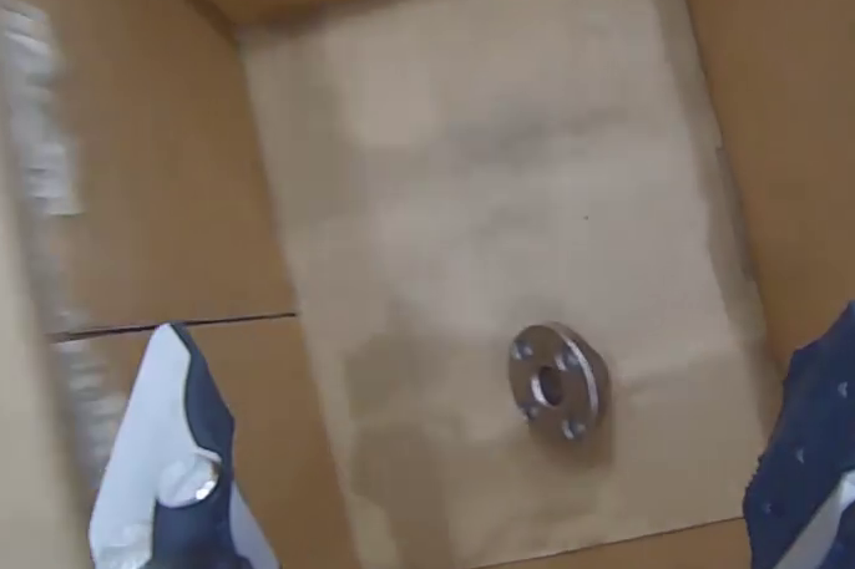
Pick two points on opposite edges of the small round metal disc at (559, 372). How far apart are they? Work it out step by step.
Physical size ≈ 5.3 cm
Opposite edges: (559, 324), (559, 441)
Size in pixels = 441 - 324 = 117 px
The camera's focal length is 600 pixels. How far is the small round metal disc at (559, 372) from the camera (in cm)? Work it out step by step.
Distance = focal length × physical size / size in pixels = 600 × 5.3 / 117 = 27.2 cm
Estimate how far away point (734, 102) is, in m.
0.258
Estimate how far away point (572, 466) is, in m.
0.286
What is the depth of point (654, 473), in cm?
28.5
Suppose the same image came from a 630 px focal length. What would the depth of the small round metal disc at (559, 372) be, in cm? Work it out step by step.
Distance = focal length × physical size / size in pixels = 630 × 5.3 / 117 = 28.5 cm
